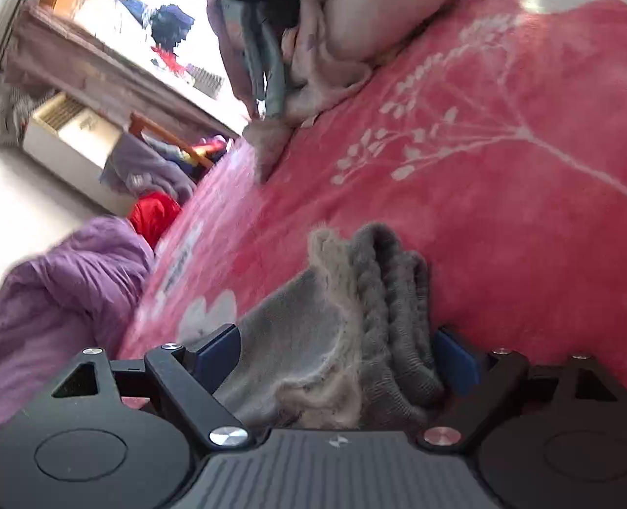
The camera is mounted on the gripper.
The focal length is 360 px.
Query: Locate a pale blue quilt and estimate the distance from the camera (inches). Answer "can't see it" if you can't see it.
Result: can't see it
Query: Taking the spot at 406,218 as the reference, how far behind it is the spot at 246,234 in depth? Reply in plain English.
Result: Roughly 8.2 inches.
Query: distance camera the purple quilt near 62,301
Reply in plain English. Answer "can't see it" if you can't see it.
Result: Looks like 33.3 inches.
